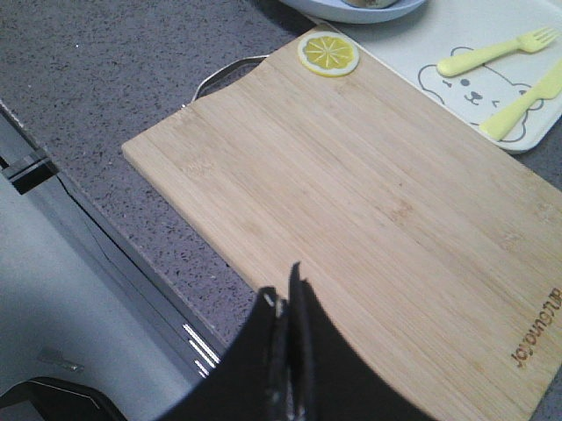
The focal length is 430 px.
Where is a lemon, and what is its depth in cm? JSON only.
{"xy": [328, 53], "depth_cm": 40.9}
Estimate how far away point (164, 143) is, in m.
0.343
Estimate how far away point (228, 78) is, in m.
0.403
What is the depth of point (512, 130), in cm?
40.8
